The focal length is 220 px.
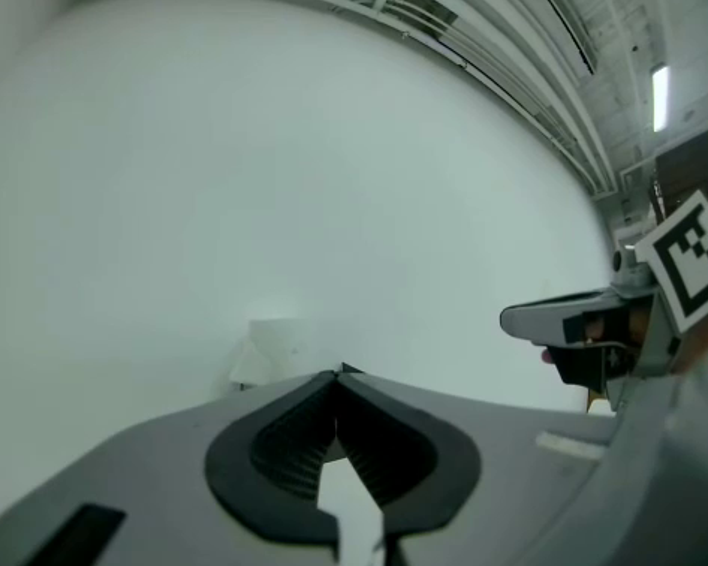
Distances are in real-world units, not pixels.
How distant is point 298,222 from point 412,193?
1.050ft

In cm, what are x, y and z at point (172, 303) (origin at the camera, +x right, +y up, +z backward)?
(-28.1, -3.8, -28.9)

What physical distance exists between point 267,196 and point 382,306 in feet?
1.020

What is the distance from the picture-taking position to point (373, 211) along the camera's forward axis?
19.16 inches

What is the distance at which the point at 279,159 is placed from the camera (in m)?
0.404

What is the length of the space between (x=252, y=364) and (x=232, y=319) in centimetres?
7.8

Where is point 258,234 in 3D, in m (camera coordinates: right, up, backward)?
(-0.168, 0.085, -0.367)

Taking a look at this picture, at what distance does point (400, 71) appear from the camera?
689 mm

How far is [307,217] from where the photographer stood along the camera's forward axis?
414 mm

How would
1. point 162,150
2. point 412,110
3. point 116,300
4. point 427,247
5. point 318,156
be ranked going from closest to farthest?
point 116,300 < point 162,150 < point 318,156 < point 427,247 < point 412,110

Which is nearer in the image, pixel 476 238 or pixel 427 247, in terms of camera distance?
pixel 427 247

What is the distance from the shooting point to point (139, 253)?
0.271m

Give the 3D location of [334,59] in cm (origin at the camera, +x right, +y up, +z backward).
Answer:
(-4.3, 73.6, -54.1)

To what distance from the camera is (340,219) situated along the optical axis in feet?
1.464

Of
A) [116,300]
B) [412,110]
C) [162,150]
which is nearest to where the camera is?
[116,300]

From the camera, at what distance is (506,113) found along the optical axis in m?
1.165

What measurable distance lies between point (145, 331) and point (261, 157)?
1.249 feet

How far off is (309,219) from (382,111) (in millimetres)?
462

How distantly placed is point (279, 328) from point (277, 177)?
28.9 cm

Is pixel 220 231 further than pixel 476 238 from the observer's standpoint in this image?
No

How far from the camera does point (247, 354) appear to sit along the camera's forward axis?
32.7 cm

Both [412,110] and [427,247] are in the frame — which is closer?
[427,247]

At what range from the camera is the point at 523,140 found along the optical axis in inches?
46.27
